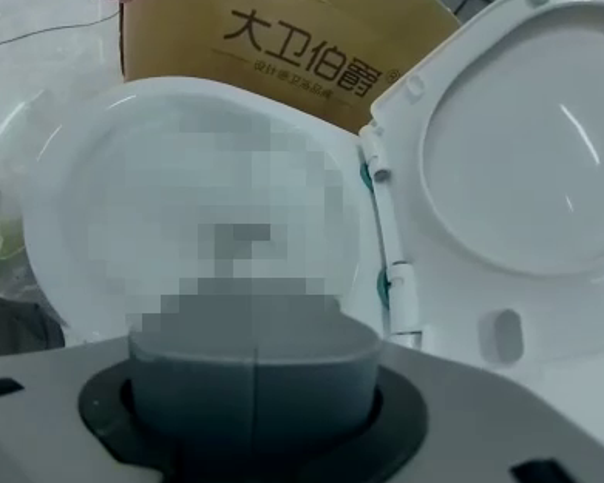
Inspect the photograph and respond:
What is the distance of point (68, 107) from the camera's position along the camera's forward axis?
45.2 centimetres

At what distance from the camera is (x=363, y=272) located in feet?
0.91

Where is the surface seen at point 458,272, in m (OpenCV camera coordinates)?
(0.142, 0.031, 0.202)

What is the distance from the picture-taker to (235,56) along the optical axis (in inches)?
14.73

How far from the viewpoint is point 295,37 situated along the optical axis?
1.162 feet

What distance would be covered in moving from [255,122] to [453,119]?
0.818ft

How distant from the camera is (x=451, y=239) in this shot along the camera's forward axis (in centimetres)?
20.8

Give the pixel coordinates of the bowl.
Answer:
[61,221]

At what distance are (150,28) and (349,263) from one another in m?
0.56

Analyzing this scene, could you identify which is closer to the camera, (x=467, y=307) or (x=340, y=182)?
(x=467, y=307)

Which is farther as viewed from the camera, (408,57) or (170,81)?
(408,57)

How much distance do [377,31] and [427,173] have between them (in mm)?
337

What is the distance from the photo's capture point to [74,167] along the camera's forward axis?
0.16 meters

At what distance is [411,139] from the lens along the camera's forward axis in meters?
0.27

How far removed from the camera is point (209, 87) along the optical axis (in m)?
0.26

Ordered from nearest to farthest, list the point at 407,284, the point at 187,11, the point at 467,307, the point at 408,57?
1. the point at 467,307
2. the point at 407,284
3. the point at 187,11
4. the point at 408,57

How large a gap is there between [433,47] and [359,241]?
449mm

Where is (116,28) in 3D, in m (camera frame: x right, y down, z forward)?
(-0.811, -0.965, 0.584)
